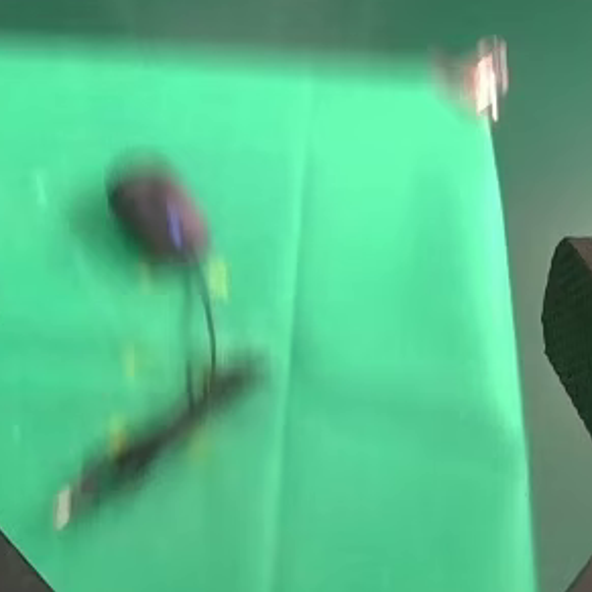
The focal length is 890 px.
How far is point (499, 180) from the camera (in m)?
0.697
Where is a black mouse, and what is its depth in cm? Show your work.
Location: (153, 206)
Opposite edges: (129, 237), (188, 194)
Apparent size = √((188 - 129)² + (237 - 194)²) = 73 px
Physical size ≈ 5.5 cm
Depth = focal length × physical size / apparent size = 890 × 5.5 / 73 = 67.1 cm
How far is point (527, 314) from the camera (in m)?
0.611
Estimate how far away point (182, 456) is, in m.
0.550
